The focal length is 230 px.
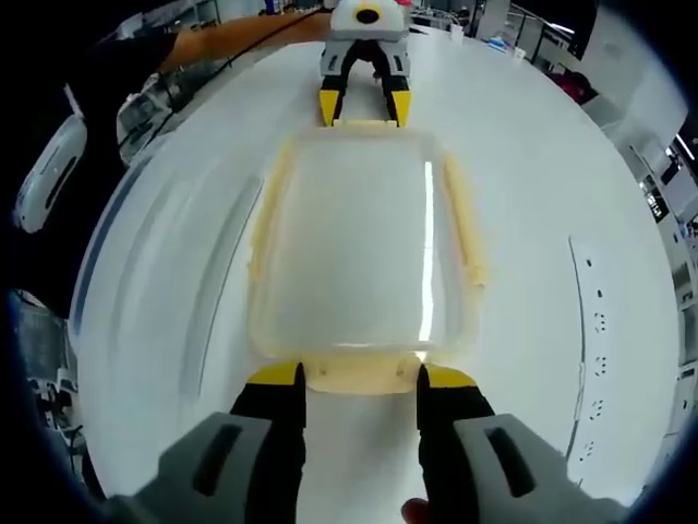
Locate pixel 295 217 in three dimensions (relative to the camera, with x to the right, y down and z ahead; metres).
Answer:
(-0.050, -0.036, 0.163)

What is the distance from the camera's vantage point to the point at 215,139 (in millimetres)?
217

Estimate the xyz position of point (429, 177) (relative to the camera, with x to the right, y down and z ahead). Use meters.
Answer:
(0.058, -0.076, 0.182)

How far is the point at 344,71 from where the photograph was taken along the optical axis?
18.7cm

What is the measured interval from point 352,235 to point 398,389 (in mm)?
103

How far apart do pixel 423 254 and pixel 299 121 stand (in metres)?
0.21

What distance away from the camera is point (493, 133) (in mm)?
225

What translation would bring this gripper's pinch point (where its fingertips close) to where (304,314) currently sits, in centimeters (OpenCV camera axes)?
(-4.6, -2.6, 0.7)

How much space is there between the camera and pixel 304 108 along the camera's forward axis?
0.23 m

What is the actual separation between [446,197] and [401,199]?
39mm

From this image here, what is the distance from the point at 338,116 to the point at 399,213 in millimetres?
143

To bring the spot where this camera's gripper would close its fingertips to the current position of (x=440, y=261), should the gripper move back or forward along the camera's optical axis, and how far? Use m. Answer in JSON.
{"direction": "forward", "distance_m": 0.023}

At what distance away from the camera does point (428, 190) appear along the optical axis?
0.577 ft

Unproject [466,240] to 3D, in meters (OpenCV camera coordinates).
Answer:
(0.077, -0.019, 0.157)

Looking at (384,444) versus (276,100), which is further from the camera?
(276,100)

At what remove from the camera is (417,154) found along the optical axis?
0.639ft

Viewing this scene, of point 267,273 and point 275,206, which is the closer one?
point 267,273

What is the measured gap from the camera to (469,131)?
0.723 ft

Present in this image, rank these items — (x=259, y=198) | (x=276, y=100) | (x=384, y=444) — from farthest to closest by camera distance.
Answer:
(x=276, y=100) → (x=259, y=198) → (x=384, y=444)

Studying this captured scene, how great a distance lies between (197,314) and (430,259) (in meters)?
0.17

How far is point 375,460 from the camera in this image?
99mm

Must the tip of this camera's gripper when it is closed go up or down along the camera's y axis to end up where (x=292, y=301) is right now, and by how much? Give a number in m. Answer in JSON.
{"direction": "up", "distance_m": 0.033}

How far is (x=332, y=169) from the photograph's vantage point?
18.4 cm

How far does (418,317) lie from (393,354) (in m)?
0.03

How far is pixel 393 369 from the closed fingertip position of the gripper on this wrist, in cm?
1.5

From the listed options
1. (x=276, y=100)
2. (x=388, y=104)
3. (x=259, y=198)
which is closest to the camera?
(x=259, y=198)

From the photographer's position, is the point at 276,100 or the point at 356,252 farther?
the point at 276,100
